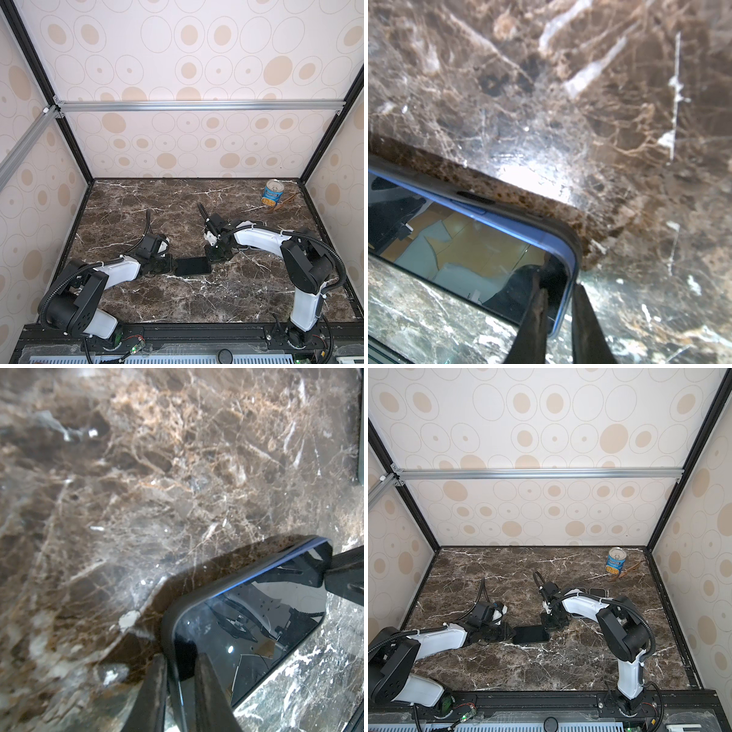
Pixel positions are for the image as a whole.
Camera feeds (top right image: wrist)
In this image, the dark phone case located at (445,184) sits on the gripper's left.
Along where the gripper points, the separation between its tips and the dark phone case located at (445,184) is 0.025 meters.
